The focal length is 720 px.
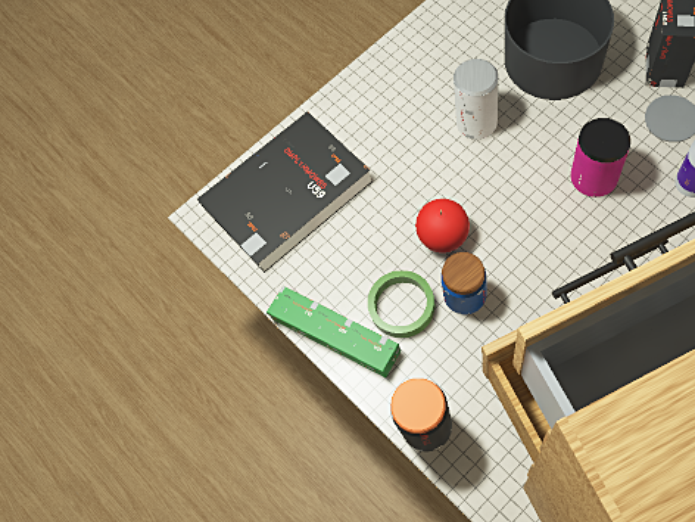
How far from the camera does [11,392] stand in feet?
5.851

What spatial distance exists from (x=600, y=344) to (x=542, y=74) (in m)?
0.605

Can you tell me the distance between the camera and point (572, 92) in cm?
113.1

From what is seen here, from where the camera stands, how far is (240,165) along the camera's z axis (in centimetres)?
115.8

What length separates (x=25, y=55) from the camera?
2.185m

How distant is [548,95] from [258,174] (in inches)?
18.79

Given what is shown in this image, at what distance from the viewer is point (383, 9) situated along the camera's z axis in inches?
80.70

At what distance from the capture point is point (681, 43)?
3.373 ft

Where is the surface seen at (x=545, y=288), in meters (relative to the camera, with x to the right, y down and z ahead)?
(0.291, 0.039, 1.027)

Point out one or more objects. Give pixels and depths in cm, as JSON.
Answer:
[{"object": "jar", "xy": [464, 283], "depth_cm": 95.2}, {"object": "can", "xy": [600, 157], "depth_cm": 97.4}, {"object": "pot", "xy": [551, 30], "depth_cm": 119.9}]

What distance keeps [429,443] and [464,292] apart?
20.4 cm

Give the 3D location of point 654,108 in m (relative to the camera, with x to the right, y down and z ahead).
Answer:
(0.491, -0.246, 1.107)

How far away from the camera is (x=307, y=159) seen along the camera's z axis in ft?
3.748

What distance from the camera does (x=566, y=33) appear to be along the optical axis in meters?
1.192
